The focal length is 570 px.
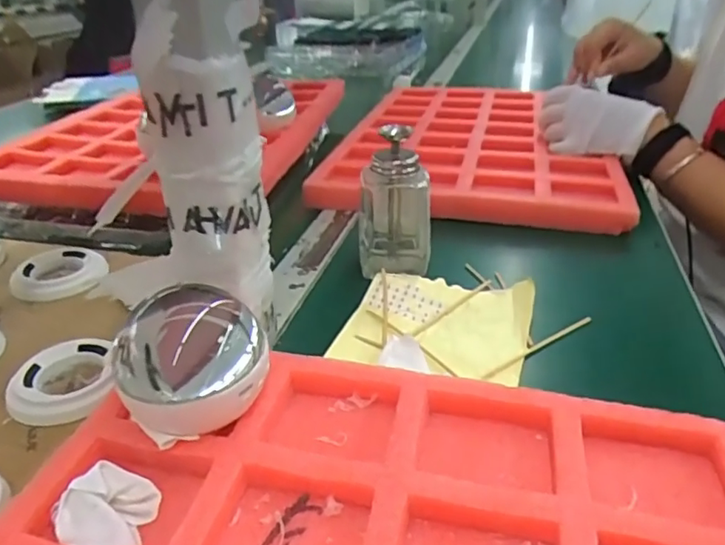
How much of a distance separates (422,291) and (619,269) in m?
0.218

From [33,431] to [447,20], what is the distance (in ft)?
7.047

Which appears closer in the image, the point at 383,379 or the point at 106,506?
the point at 106,506

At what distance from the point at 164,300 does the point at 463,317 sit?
0.218 m

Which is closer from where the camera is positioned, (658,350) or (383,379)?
(383,379)

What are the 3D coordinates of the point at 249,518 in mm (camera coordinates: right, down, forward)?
(-52, 113, 261)

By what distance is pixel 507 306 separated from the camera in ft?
1.418

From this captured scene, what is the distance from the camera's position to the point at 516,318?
41.9 cm

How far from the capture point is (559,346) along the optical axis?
0.575 meters

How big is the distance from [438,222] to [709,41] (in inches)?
17.93

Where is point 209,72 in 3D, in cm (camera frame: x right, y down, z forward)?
(-7.6, -9.9, 28.2)

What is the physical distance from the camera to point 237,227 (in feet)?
1.076

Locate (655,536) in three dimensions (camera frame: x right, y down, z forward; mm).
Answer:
(121, 109, 234)

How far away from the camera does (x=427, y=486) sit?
0.258 meters

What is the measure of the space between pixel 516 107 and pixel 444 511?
2.464 feet

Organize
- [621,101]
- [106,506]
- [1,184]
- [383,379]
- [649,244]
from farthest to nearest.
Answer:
[621,101] → [1,184] → [649,244] → [383,379] → [106,506]

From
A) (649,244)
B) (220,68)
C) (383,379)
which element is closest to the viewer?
(220,68)

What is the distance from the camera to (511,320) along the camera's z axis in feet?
1.372

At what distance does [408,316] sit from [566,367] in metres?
0.244

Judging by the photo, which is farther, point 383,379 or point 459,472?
point 383,379

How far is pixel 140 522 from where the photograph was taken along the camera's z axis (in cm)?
25.9

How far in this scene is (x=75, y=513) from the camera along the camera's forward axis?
24.7 cm

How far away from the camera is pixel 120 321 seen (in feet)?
1.283
